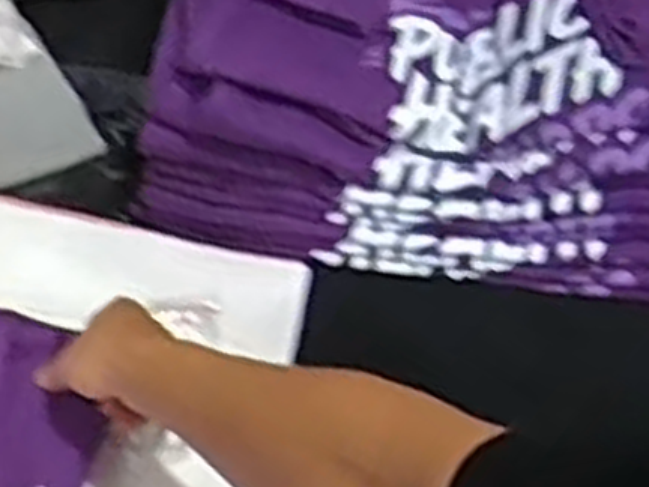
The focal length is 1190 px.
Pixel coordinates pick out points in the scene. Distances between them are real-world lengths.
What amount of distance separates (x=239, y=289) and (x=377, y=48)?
0.728ft

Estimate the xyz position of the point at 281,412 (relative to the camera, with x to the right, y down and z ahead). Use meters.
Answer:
(-0.022, 0.084, 0.594)

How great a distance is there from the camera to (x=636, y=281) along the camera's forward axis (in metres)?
0.979

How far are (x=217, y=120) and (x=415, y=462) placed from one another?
442 millimetres

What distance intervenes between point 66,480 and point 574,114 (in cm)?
47.0

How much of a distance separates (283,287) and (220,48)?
0.205 m

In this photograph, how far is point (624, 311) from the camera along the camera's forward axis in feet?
3.249

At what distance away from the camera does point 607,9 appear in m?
0.969

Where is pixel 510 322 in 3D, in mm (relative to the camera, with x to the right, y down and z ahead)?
(152, 65, 1004)

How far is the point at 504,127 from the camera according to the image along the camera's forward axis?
37.60 inches

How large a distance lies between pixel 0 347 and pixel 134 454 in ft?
0.404

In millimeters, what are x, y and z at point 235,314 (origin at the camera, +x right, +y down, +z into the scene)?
(-70, 56, 929)

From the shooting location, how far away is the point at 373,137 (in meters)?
0.942

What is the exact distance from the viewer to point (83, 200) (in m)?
0.992

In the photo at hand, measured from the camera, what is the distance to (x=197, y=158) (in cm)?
92.9

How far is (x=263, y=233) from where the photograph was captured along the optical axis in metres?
0.978

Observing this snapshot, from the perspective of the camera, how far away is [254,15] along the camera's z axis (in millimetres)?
912

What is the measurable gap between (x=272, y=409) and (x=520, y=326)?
44.4 cm
